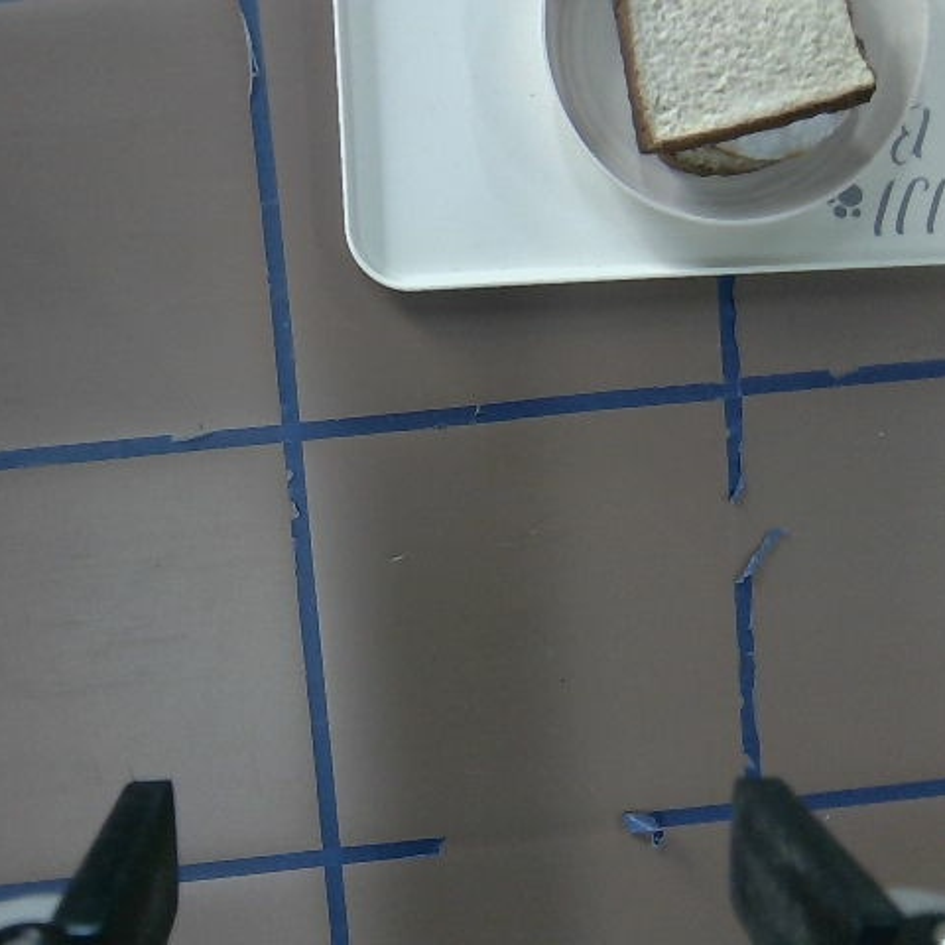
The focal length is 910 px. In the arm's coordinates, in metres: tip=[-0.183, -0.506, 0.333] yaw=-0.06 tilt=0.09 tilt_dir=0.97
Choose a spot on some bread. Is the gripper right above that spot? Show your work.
Bread: at (747, 60)
Going straight down, the gripper lands at: (376, 558)
Gap right in the image ≈ 0.183 m
Gap up in the image ≈ 0.244 m
Image right, in the arm's axes = (cos(yaw), sin(yaw)) = (cos(-0.06), sin(-0.06)) = (0.998, -0.060)
Image up, in the arm's axes = (-sin(yaw), cos(yaw)) = (0.060, 0.998)
Move = gap right · image right + gap up · image up = 0.183 · (0.998, -0.060) + 0.244 · (0.060, 0.998) = (0.197, 0.233) m
New position = tip + move = (-0.183, -0.506) + (0.197, 0.233) = (0.014, -0.273) m
Distance to move = √(0.197² + 0.233²) = 0.305 m
Lined up (within 0.02 m)? 0.305 ≥ 0.02, so no
